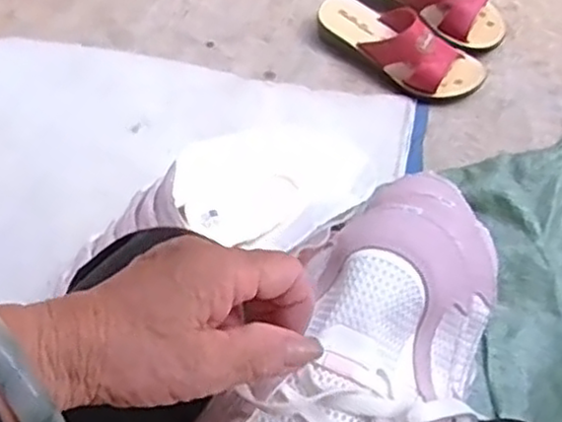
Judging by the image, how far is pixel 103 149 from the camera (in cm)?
89.6

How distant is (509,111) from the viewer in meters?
0.922

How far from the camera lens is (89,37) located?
3.145ft

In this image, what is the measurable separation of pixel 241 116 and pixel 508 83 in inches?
14.20

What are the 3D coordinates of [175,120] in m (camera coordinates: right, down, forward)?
(-0.137, -0.118, 0.900)

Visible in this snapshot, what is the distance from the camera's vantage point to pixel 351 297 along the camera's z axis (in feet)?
1.162

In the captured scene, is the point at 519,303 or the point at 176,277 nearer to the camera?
the point at 176,277

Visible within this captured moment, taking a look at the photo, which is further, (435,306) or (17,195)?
(17,195)

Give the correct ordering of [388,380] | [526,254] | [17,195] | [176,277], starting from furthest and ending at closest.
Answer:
[17,195] > [526,254] > [388,380] > [176,277]

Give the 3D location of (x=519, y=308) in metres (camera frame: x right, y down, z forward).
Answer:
(0.266, 0.108, 0.791)

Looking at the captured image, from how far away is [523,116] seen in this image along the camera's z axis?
3.008 feet

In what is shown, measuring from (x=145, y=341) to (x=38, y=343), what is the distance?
0.038 m

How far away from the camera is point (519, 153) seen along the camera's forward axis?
87.3 centimetres

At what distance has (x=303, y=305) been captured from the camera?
316 millimetres

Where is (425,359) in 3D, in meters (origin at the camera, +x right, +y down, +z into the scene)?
(0.077, 0.079, 0.374)

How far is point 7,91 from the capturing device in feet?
3.032

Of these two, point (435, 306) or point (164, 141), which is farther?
point (164, 141)

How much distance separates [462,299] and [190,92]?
61.6 centimetres

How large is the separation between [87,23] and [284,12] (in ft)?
0.921

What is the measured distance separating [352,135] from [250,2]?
26.5cm

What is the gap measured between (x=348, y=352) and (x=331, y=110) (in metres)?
0.593

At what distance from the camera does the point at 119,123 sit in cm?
90.3

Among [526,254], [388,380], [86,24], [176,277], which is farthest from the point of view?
[86,24]
